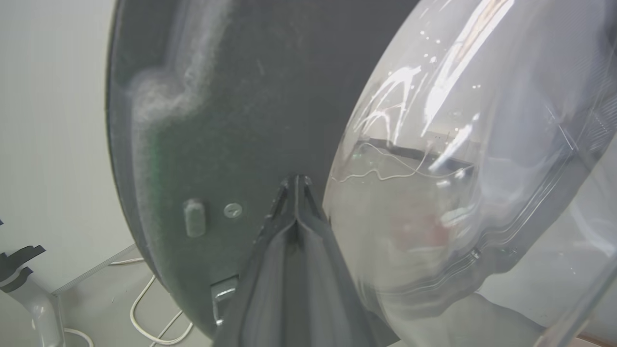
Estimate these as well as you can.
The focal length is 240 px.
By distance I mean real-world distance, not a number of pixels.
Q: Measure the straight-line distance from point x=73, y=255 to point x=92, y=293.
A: approx. 13 cm
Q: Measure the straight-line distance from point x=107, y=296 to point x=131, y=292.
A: approx. 7 cm
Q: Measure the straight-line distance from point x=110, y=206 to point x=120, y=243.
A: approx. 14 cm
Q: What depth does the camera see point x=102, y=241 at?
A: approx. 64 cm
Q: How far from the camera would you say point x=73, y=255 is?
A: approx. 60 cm
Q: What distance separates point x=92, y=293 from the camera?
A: approx. 64 cm
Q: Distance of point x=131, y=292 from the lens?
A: approx. 65 cm
